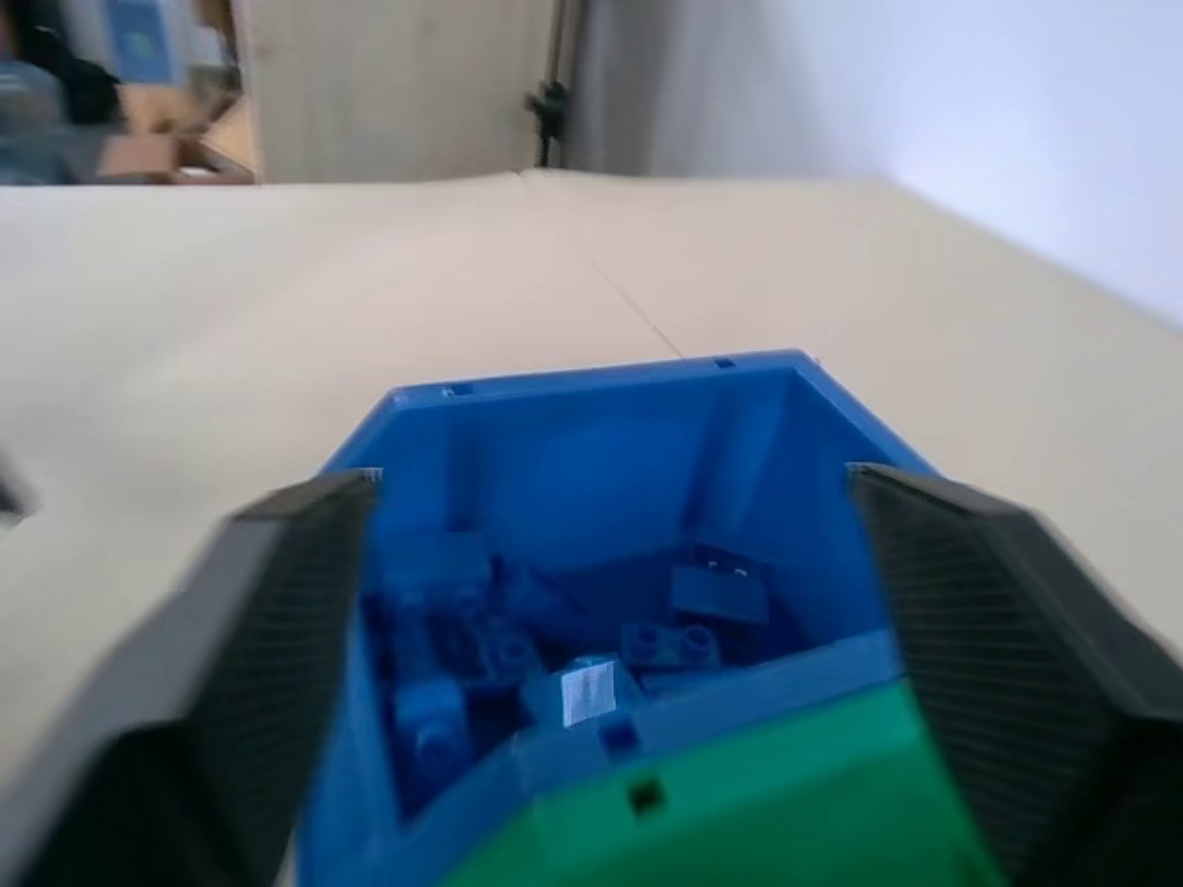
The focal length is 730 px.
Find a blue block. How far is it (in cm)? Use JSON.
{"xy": [651, 647], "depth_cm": 21.8}
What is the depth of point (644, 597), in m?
0.249
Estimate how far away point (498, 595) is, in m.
0.225
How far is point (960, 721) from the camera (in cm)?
7.5
